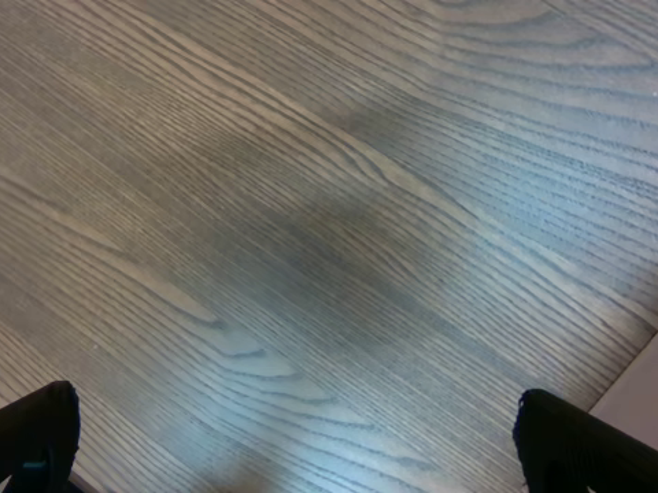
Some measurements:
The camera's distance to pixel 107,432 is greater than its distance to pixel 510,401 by 5.5 centimeters.
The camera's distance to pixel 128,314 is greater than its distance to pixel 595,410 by 5.5 centimeters.
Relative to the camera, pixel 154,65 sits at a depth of 31.8 centimeters.
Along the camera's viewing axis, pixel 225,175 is 31.7 centimeters out.
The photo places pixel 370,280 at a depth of 30.8 centimeters.
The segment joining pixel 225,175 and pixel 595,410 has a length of 28.8 centimeters.
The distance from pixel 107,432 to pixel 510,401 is 31.3 centimeters.
